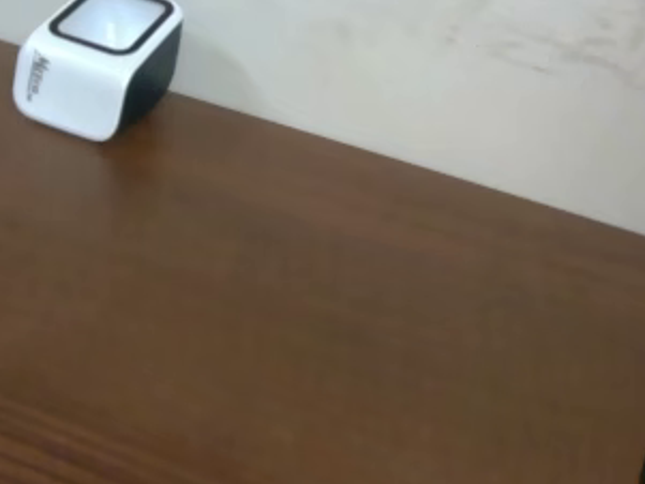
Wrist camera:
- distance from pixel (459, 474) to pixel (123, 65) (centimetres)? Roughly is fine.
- The straight-line distance between pixel (459, 474) and pixel (123, 65) is 36 centimetres.
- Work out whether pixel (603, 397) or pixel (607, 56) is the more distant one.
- In terms of distance to the camera, between pixel (603, 397) and pixel (607, 56) the larger belongs to pixel (607, 56).
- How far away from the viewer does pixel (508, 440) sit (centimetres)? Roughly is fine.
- The estimated depth of pixel (508, 440) from the camera is 37 centimetres.
